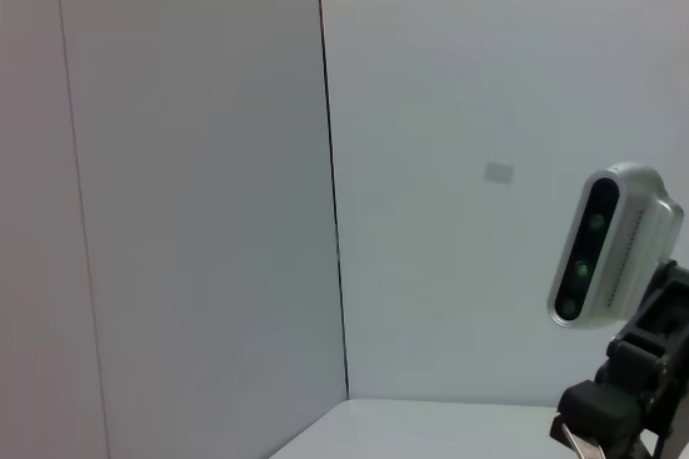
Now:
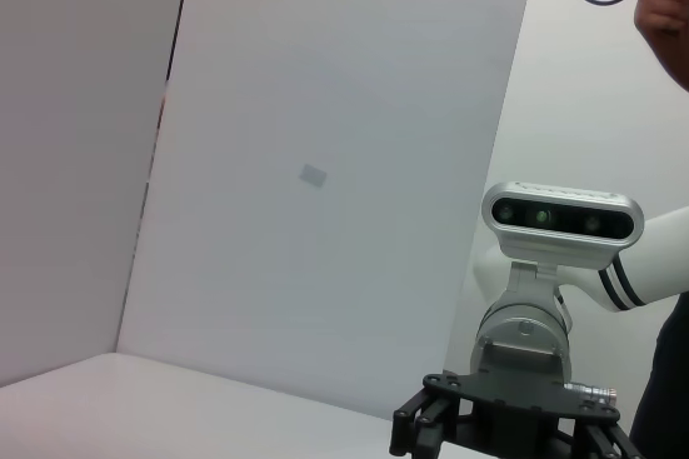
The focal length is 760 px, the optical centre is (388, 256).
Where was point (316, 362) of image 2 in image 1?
[553, 365]
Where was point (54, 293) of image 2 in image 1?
[282, 358]
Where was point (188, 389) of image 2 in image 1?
[431, 423]
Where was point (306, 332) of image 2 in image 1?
[534, 336]
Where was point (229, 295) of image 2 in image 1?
[443, 317]
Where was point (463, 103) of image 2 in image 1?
[645, 46]
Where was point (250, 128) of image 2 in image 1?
[420, 142]
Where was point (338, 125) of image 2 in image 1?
[510, 113]
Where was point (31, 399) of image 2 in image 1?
out of view
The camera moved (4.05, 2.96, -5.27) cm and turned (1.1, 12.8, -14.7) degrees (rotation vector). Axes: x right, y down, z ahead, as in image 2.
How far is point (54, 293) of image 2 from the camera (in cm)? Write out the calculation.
In image 1: (282, 358)
Lens distortion: small
With the camera's turn undone = (282, 358) rotated by (-1.1, -12.8, 14.7) degrees = (75, 325)
Disparity in y = 325 - 293 = 32 px
Pixels from centre = 325 - 256 = 69 px
Depth = (focal length * move down - pixels from centre * move ahead) / disparity = (760 * 2.96 - 69 * (-5.27)) / 32 = (2249.6 - (-363.63)) / 32 = 2613.23 / 32 = 81.7 cm
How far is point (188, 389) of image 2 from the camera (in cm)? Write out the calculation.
In image 1: (431, 423)
Lens distortion: small
With the camera's turn undone = (431, 423) rotated by (-1.1, -12.8, 14.7) degrees = (215, 425)
Disparity in y = 425 - 389 = 36 px
Pixels from centre = 425 - 256 = 169 px
Depth = (focal length * move down - pixels from centre * move ahead) / disparity = (760 * 2.96 - 169 * (-5.27)) / 36 = (2249.6 - (-890.63)) / 36 = 3140.23 / 36 = 87.2 cm
